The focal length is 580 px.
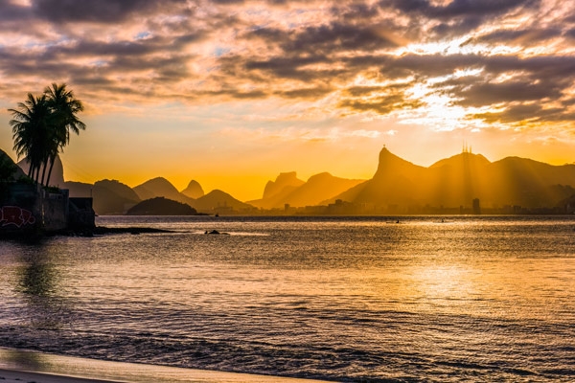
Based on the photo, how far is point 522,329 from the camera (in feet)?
71.7

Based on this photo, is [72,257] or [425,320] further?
[72,257]

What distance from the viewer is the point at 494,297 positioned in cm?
3197

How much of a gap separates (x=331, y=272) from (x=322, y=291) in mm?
13796

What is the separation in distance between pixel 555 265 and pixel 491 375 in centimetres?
4322

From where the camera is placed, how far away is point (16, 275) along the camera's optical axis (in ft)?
138

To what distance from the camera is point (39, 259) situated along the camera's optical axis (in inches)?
2223

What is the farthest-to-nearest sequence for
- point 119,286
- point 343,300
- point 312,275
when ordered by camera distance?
point 312,275
point 119,286
point 343,300

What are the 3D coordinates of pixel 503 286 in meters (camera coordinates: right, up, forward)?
(14.01, -6.18, 37.53)

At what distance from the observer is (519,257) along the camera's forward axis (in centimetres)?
6731

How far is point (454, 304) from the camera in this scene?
95.6 ft

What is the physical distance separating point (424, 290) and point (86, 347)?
2249 centimetres

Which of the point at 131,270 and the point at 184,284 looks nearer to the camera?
the point at 184,284

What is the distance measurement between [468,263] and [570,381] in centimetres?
4615

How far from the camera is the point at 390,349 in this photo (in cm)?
1825

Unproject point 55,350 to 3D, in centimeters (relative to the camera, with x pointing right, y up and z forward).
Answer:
(-701, -482, 1747)

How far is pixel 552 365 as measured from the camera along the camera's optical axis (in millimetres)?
16234

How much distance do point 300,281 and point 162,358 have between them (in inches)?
927

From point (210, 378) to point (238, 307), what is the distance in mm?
12752

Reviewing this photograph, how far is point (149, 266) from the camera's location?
172 feet

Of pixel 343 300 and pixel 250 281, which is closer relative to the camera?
pixel 343 300

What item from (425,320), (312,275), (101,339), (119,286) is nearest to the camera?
(101,339)

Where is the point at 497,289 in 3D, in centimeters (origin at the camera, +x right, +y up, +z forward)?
(1307, -611, 3597)
